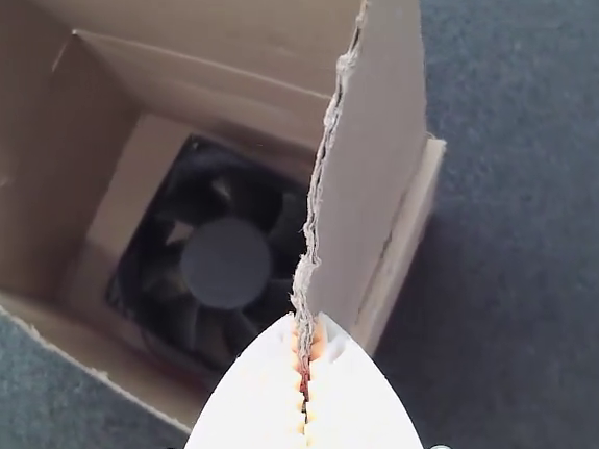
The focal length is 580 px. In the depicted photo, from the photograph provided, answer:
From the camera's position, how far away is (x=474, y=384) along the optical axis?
0.25 meters

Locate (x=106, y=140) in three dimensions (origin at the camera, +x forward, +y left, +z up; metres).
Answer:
(0.291, 0.103, 0.046)

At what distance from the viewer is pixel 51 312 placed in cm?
25.9

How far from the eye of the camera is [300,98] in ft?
0.69

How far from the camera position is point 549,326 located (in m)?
0.25

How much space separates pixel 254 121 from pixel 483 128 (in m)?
0.12

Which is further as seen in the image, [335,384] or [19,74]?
[19,74]

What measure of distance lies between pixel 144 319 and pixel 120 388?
0.07 meters

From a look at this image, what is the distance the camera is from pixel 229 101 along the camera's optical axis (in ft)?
0.81

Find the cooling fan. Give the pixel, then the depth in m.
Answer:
(224, 268), 0.251 m

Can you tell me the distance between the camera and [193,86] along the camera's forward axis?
245mm

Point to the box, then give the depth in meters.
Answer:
(21,131), 0.228 meters

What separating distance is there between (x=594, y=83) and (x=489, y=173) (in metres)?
0.09

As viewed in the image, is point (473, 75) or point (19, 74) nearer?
point (19, 74)

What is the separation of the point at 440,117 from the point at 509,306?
0.10 m

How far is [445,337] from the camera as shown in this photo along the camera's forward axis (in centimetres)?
25.9

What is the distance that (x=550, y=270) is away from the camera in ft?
0.84

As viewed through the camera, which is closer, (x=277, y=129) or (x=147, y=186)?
(x=277, y=129)

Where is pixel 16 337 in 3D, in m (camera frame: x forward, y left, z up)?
(0.296, 0.168, -0.066)
